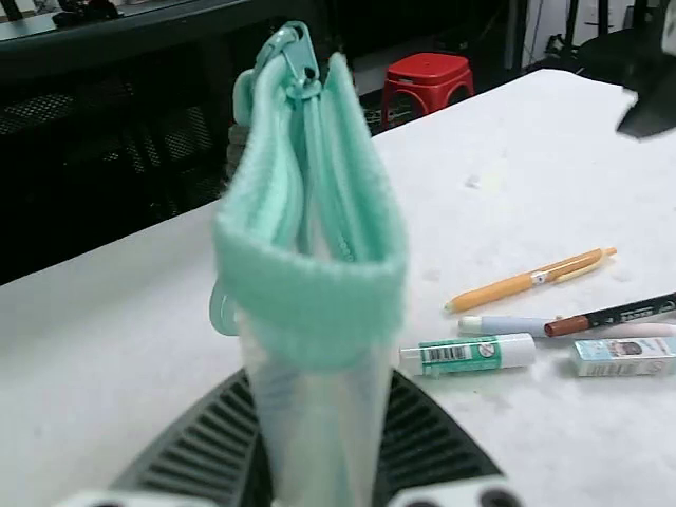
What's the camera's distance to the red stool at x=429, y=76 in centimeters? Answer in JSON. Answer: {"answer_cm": 179}
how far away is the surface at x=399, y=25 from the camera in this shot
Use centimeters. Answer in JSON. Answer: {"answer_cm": 227}
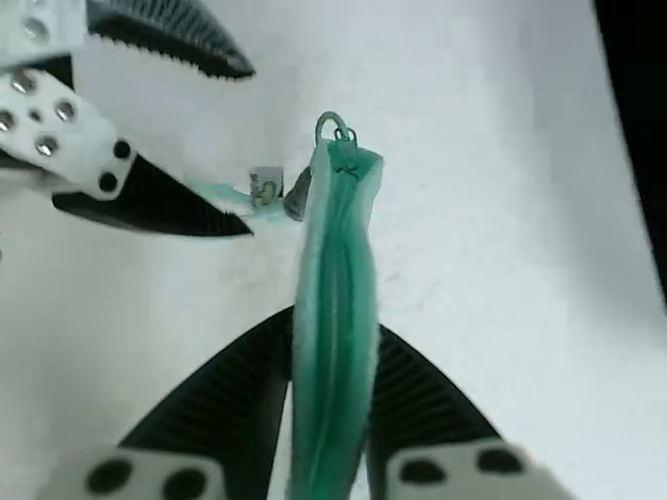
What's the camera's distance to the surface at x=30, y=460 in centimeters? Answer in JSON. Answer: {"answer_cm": 26}
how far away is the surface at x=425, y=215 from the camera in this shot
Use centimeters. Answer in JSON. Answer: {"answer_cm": 38}
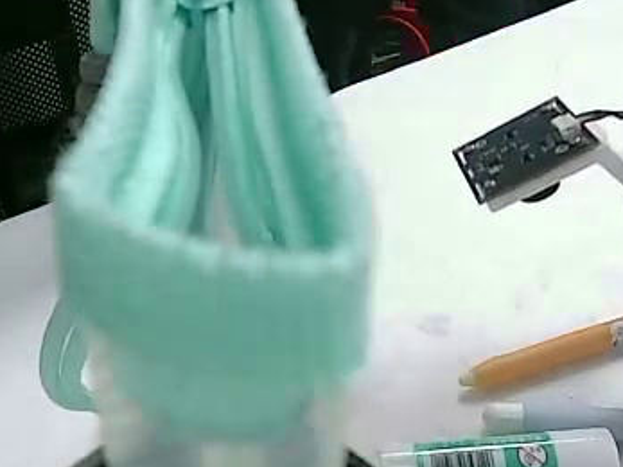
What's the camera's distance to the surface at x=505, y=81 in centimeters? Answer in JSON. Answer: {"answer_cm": 55}
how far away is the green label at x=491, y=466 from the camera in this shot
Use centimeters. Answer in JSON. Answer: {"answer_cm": 28}
